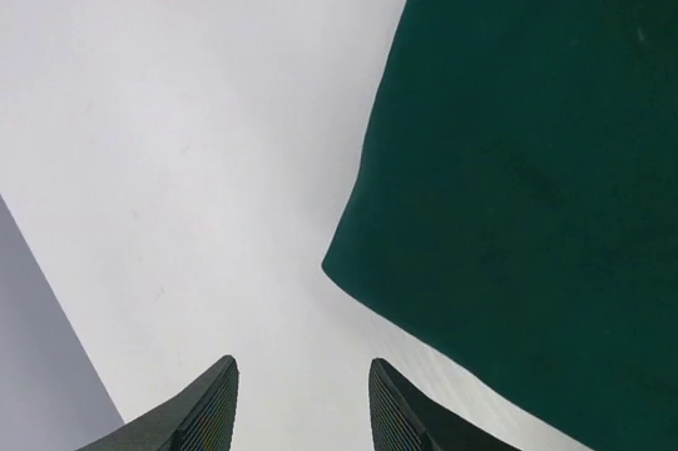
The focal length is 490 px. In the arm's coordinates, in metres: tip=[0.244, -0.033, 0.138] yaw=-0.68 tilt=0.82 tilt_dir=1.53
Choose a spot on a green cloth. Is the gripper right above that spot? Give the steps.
Green cloth: pixel (519, 227)
Where the gripper would land: (411, 302)
Gap right in the image ≈ 0.042 m
Gap up in the image ≈ 0.037 m
Image right, in the arm's axes = (cos(yaw), sin(yaw)) = (cos(-0.68), sin(-0.68)) = (0.778, -0.629)
Image up, in the arm's axes = (-sin(yaw), cos(yaw)) = (0.629, 0.778)
Move = gap right × image right + gap up × image up = 0.042 × (0.778, -0.629) + 0.037 × (0.629, 0.778) = (0.056, 0.002) m
Target = tip + move = (0.244, -0.033) + (0.056, 0.002) = (0.300, -0.031) m
Distance to move = √(0.056² + 0.002²) = 0.056 m
Lined up (within 0.02 m)? 0.056 ≥ 0.02, so no
